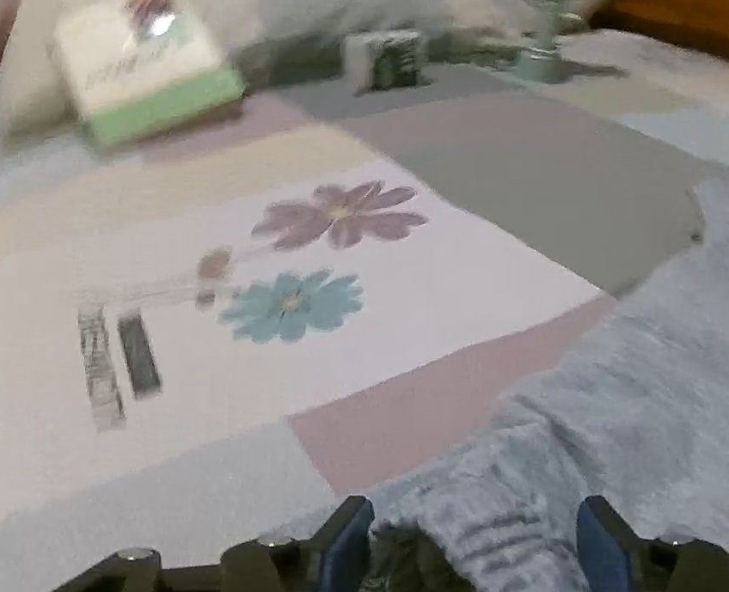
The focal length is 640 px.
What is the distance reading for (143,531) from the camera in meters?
0.204

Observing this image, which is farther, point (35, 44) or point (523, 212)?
point (35, 44)

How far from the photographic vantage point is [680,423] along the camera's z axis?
174 millimetres

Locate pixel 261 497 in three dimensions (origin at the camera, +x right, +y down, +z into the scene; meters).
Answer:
(-0.037, 0.069, 0.214)

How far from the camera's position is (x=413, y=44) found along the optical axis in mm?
660

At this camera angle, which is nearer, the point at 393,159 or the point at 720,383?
the point at 720,383

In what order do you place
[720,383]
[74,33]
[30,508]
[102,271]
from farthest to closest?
1. [74,33]
2. [102,271]
3. [30,508]
4. [720,383]

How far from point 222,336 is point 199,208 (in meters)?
0.167

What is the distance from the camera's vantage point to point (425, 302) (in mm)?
316

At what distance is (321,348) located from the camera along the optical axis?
0.290m

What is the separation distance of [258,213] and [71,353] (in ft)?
0.553

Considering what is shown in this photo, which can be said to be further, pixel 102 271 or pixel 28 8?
pixel 28 8

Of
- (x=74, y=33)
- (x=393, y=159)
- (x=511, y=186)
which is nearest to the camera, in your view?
(x=511, y=186)

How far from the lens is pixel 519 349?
0.276m

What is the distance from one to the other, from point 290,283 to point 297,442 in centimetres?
12.1

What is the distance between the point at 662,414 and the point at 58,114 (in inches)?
27.54

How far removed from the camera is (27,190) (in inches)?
20.88

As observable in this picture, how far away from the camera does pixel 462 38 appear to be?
29.86 inches

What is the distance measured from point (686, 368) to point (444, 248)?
186 millimetres

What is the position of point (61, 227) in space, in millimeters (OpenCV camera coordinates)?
(-229, -55, 444)

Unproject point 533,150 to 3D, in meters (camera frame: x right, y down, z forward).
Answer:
(0.131, -0.118, 0.493)

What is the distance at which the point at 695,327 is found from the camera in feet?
0.699

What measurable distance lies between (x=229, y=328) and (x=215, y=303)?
2.8 centimetres
